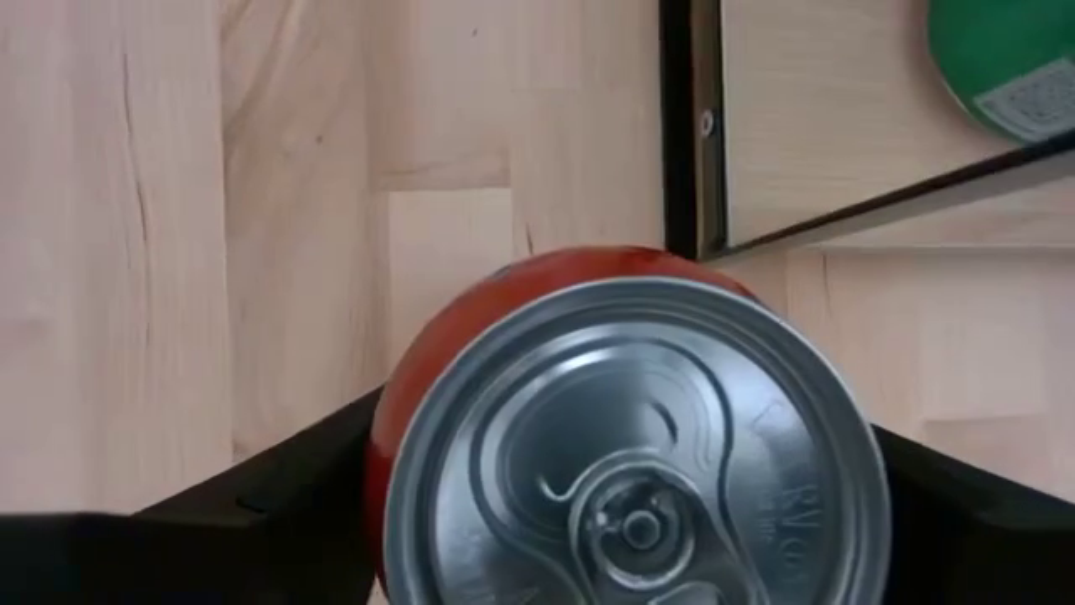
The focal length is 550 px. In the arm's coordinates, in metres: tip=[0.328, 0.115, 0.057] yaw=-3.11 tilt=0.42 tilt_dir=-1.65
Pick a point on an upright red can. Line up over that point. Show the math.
Upright red can: at (625, 451)
Where the gripper would land: (586, 399)
Gap right in the picture ≈ -0.001 m
Gap up in the picture ≈ -0.001 m
Picture right, in the arm's axes = (cos(yaw), sin(yaw)) = (cos(-3.11), sin(-3.11)) = (-1.000, -0.032)
Picture up, in the arm's axes = (-sin(yaw), cos(yaw)) = (0.032, -1.000)
Move = gap right × picture right + gap up × picture up = -0.001 × (-1.000, -0.032) + (-0.001) × (0.032, -1.000) = (0.001, 0.001) m
Goal = tip + move = (0.328, 0.115) + (0.001, 0.001) = (0.329, 0.116) m
Length of the move = √(0.001² + 0.001²) = 0.001 m
Lined up before moving (within 0.02 m)? 0.001 < 0.02, so yes
